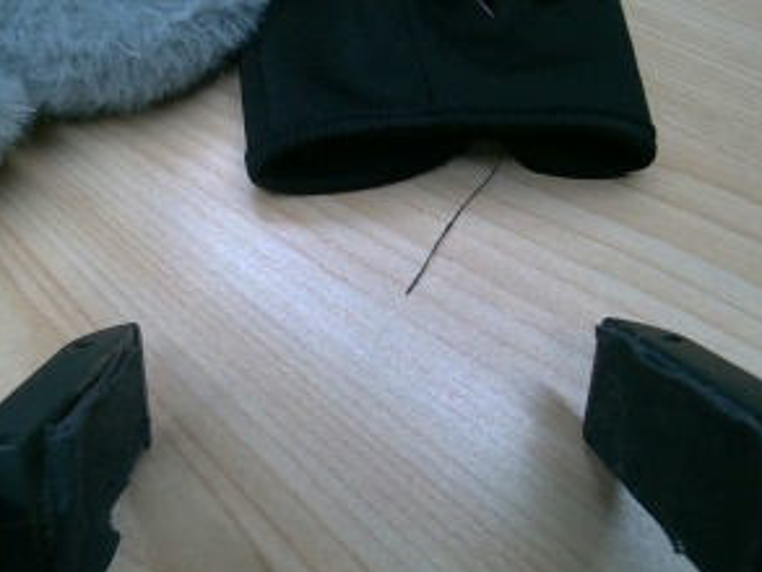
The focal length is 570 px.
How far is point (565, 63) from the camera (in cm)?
12.4
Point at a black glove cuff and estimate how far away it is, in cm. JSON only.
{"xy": [448, 123], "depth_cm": 11.6}
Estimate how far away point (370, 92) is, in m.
0.121
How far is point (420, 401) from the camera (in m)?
0.107
